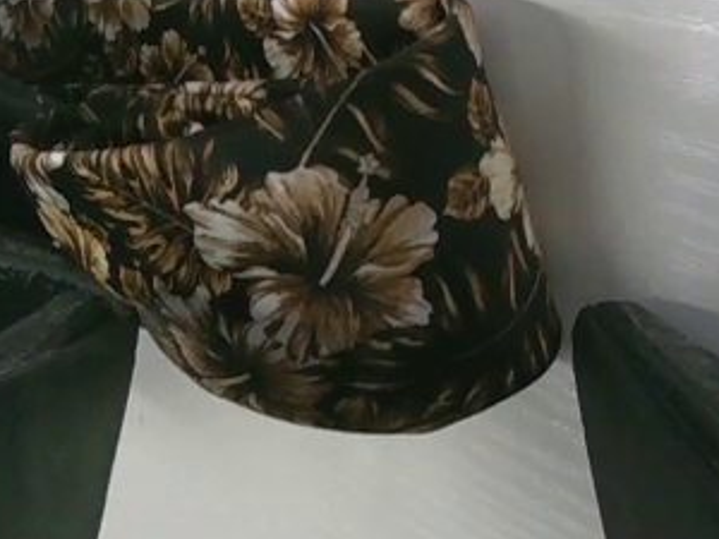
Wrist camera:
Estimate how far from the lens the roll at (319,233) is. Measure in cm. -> Looks like 12.9 cm.
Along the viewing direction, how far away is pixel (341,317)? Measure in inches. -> Looks like 5.2 in.
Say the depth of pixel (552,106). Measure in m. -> Depth: 0.150 m.
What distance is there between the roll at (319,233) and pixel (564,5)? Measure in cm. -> Around 4.9 cm, point to point.
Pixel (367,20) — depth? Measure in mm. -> It's about 153 mm away.
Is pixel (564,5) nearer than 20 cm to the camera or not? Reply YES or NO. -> YES
